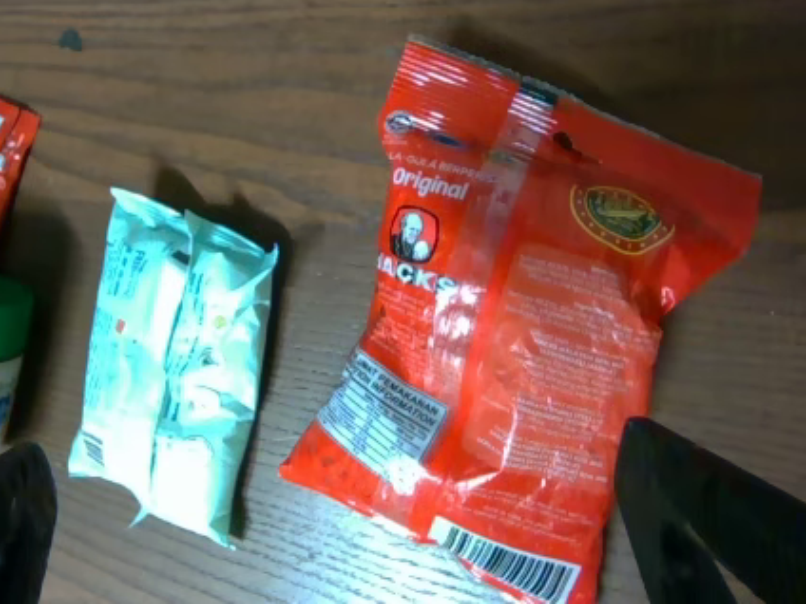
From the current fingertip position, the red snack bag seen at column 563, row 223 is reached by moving 7cm to the right, 1cm up and 9cm forward.
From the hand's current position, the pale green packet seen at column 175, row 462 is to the left.
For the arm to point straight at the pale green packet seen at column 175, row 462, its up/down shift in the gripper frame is 10cm down.
